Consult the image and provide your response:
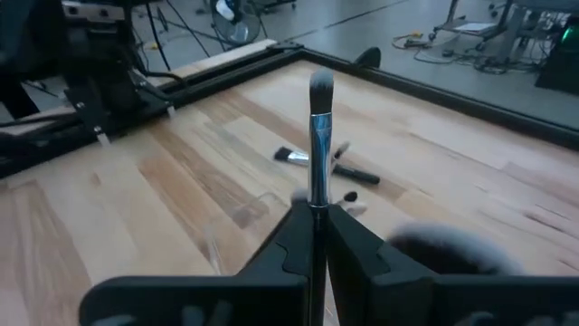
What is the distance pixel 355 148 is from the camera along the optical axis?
37.3 centimetres

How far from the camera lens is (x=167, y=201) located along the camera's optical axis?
0.319 meters

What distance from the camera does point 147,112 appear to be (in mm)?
438

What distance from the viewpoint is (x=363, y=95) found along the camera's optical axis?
1.575 ft

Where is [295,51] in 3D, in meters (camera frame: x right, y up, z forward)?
(0.010, 0.237, 0.612)

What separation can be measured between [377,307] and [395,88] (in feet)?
1.587

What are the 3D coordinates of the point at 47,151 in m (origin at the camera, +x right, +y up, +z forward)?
(-0.325, 0.018, 0.388)

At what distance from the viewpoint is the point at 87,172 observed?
36.8 centimetres

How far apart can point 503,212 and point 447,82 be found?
8.182 ft

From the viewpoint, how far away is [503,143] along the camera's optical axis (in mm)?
361

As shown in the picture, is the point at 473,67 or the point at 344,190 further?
the point at 473,67

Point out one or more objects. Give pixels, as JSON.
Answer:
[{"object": "silver ferrule", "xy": [316, 194]}, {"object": "thin makeup brush", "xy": [318, 100]}]

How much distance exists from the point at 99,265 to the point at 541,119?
0.521 m

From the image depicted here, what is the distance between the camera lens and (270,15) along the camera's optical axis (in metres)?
4.229

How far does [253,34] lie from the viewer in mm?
3231

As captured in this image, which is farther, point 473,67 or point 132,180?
point 473,67

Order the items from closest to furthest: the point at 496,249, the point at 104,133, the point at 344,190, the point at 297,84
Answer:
1. the point at 496,249
2. the point at 344,190
3. the point at 104,133
4. the point at 297,84

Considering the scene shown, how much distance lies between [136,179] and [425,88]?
0.429 m
